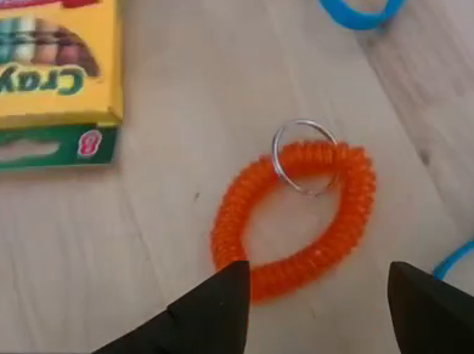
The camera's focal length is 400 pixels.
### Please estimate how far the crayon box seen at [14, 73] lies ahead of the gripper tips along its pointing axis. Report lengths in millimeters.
41

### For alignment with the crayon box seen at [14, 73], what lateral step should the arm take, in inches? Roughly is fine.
left: 4

